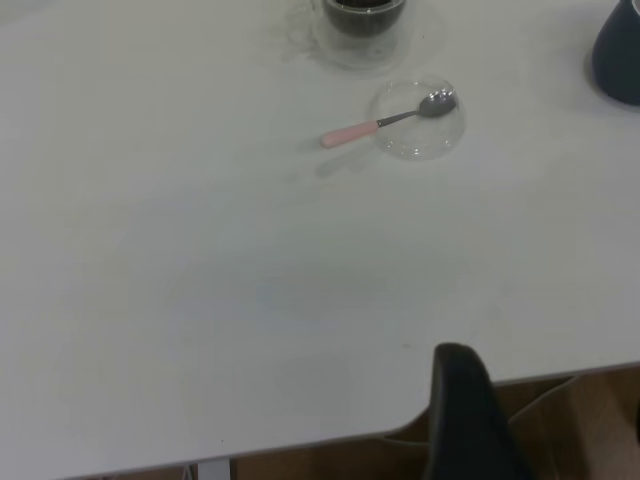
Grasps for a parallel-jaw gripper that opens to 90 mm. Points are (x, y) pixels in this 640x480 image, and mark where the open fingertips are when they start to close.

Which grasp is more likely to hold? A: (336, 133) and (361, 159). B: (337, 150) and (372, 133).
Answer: A

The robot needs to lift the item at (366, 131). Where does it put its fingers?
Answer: [[329, 122], [371, 168]]

